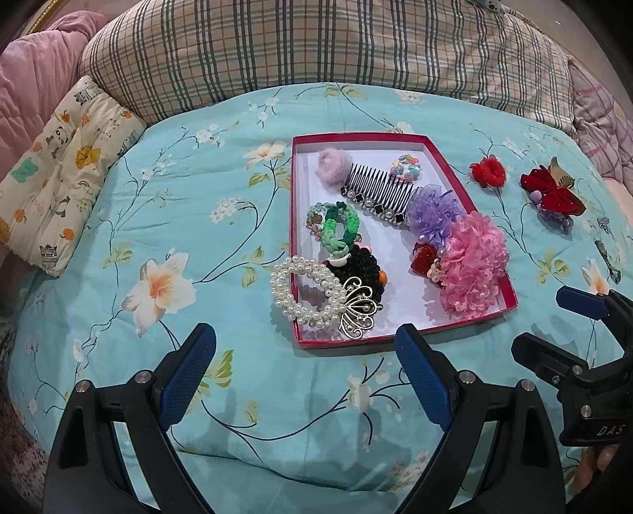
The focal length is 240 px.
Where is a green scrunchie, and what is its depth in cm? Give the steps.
Location: (337, 247)
Opposite edges: (322, 227), (357, 233)
Apparent size = sqrt((357 - 322)^2 + (233 - 227)^2) = 36 px
Physical size ≈ 3.3 cm
Distance = focal length * physical size / apparent size = 240 * 3.3 / 36 = 22.0 cm
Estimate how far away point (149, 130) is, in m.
0.431
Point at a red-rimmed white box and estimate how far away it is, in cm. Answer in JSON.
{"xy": [410, 297], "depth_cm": 20.9}
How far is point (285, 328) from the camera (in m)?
0.204
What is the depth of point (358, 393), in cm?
15.9
